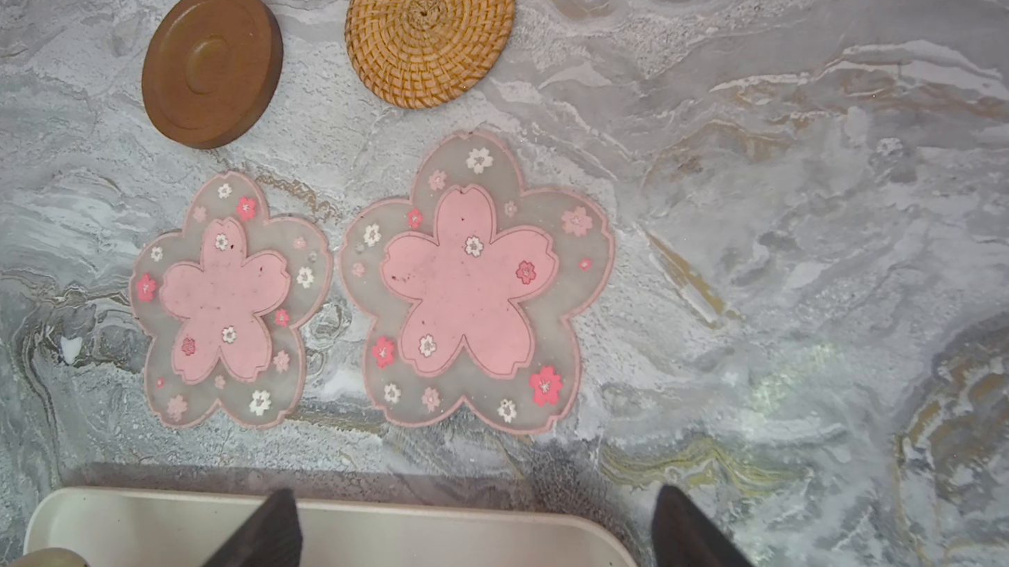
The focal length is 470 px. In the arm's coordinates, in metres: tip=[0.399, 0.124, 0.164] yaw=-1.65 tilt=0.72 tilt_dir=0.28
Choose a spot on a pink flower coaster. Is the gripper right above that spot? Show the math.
Pink flower coaster: at (475, 264)
Spot straight below the gripper: (553, 414)
Error right in the image ≈ -0.040 m
Error up in the image ≈ 0.072 m
Image right, in the arm's axes = (cos(yaw), sin(yaw)) = (cos(-1.65), sin(-1.65)) = (-0.079, -0.997)
Image up, in the arm's axes = (-sin(yaw), cos(yaw)) = (0.997, -0.079)
Move = error right * image right + error up * image up = -0.040 * (-0.079, -0.997) + 0.072 * (0.997, -0.079) = (0.075, 0.034) m
Goal = tip + move = (0.399, 0.124) + (0.075, 0.034) = (0.474, 0.158) m
Length of the move = sqrt(0.075^2 + 0.034^2) = 0.082 m
Lined up (within 0.02 m)? 0.082 >= 0.02, so no
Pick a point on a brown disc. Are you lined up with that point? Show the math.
Brown disc: at (214, 52)
Spot straight below the gripper: (553, 414)
Error right in the image ≈ -0.224 m
Error up in the image ≈ 0.218 m
Image right, in the arm's axes = (cos(yaw), sin(yaw)) = (cos(-1.65), sin(-1.65)) = (-0.079, -0.997)
Image up, in the arm's axes = (-sin(yaw), cos(yaw)) = (0.997, -0.079)
Move = error right * image right + error up * image up = -0.224 * (-0.079, -0.997) + 0.218 * (0.997, -0.079) = (0.235, 0.206) m
Goal = tip + move = (0.399, 0.124) + (0.235, 0.206) = (0.634, 0.330) m
Length of the move = sqrt(0.235^2 + 0.206^2) = 0.313 m
Lined up (within 0.02 m)? 0.313 >= 0.02, so no
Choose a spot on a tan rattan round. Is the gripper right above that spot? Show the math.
Tan rattan round: at (433, 0)
Spot straight below the gripper: (553, 414)
Error right in the image ≈ -0.063 m
Error up in the image ≈ 0.222 m
Image right, in the arm's axes = (cos(yaw), sin(yaw)) = (cos(-1.65), sin(-1.65)) = (-0.079, -0.997)
Image up, in the arm's axes = (-sin(yaw), cos(yaw)) = (0.997, -0.079)
Move = error right * image right + error up * image up = -0.063 * (-0.079, -0.997) + 0.222 * (0.997, -0.079) = (0.226, 0.045) m
Goal = tip + move = (0.399, 0.124) + (0.226, 0.045) = (0.625, 0.169) m
Length of the move = sqrt(0.226^2 + 0.045^2) = 0.230 m
Lined up (within 0.02 m)? 0.230 >= 0.02, so no
